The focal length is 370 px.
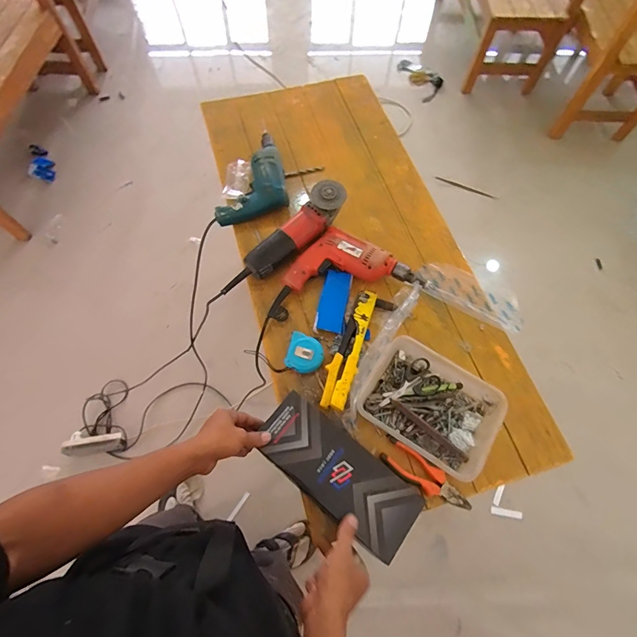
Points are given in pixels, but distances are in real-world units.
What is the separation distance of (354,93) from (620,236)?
1.46m

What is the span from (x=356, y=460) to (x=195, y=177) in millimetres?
1625

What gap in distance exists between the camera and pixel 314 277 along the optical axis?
784 mm

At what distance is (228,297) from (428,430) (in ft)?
3.00

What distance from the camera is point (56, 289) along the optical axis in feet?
5.44

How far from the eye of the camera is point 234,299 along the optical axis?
1.36m

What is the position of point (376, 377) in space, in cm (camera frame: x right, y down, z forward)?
(10.5, 10.7, 67.2)

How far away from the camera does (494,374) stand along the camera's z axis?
707 mm

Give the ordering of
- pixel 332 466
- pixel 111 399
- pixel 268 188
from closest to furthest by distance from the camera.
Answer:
pixel 332 466, pixel 268 188, pixel 111 399

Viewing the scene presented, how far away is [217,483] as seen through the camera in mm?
1318

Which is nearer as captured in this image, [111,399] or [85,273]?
[111,399]

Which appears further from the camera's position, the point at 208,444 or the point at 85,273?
the point at 85,273

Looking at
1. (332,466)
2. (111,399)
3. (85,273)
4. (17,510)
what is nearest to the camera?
(17,510)

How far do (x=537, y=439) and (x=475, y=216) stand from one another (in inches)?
69.60

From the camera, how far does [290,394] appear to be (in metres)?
0.65

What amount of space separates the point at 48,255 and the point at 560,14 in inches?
100.72

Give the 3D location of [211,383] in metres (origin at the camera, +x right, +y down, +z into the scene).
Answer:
(-0.393, 0.240, 1.360)

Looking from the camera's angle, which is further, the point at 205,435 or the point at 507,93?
the point at 507,93

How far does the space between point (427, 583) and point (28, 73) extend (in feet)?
8.31

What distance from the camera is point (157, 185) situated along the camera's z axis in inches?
69.86

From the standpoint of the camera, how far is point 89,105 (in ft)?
6.60

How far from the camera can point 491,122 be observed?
208.5 cm

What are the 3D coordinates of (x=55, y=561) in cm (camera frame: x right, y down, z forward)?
(-26.5, 24.5, 37.4)
